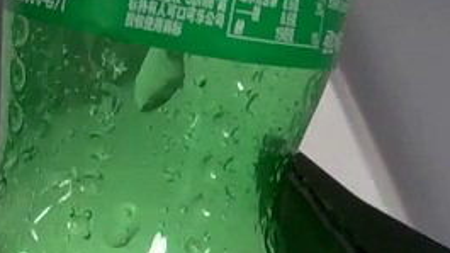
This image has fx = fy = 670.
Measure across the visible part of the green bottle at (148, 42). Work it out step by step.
Actual size ≈ 5.4 cm
Opposite edges: (5, 16), (329, 76)
Size in pixels = sqrt((329 - 5)^2 + (76 - 16)^2) = 330 px
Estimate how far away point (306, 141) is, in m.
0.536
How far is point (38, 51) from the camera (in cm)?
10.3
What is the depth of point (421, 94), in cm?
50.6
